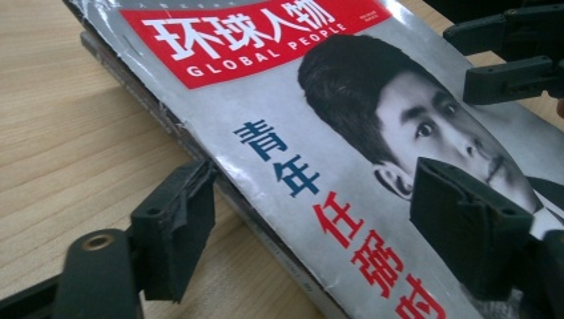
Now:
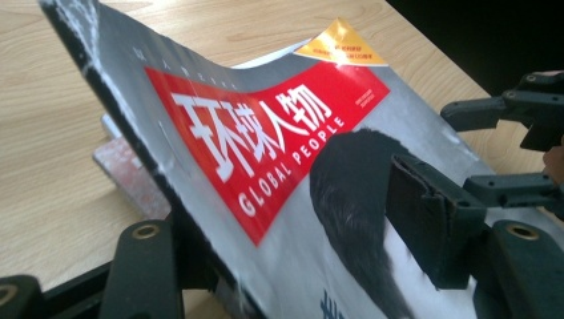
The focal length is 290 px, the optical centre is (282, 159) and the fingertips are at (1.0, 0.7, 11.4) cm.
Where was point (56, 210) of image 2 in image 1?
[51, 101]
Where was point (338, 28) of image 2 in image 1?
out of view
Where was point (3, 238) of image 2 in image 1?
[2, 116]
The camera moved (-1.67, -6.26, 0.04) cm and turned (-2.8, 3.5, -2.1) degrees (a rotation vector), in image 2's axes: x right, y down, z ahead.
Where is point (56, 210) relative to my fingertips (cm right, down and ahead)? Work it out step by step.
Match in image 1: (51, 101)
Lens distortion: small
Without the rotation = (51, 101) rotated by (2.8, -3.5, 2.1) degrees = (20, 73)
Disparity in y = 73 - 210 = -137 px
Pixels from centre = 73 - 159 = -86 px
Depth = (focal length * move down - pixels from centre * move ahead) / disparity = (290 * (-6.26) - (-86) * 0.04) / (-137) = (-1815.4 - (-3.44)) / (-137) = -1811.96 / (-137) = 13.2 cm
Right of the camera = (x - centre x) * depth / focal length = (56 - 282) * 13.2 / 290 = -10.3 cm
Down from the camera = (y - centre y) * depth / focal length = (210 - 159) * 13.2 / 290 = 2.3 cm
From the fingertips = (right, down, depth) - fingertips = (-10.3, 2.3, 13.2) - (1.0, 0.7, 11.4) = (-11.3, 1.6, 1.8) cm
Would closing now pinch that exact spot? no
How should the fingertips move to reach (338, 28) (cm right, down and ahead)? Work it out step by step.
Match in image 1: out of view, so can't triangulate
Depth by eye: about 21.0 cm
Right of the camera = (x - centre x) * depth / focal length = (338 - 282) * 21.0 / 290 = 4.1 cm
Down from the camera = (y - centre y) * depth / focal length = (28 - 159) * 21.0 / 290 = -9.5 cm
From the fingertips = (right, down, depth) - fingertips = (4.1, -9.5, 21.0) - (1.0, 0.7, 11.4) = (3.1, -10.2, 9.6) cm
Would closing now pinch that exact spot? no
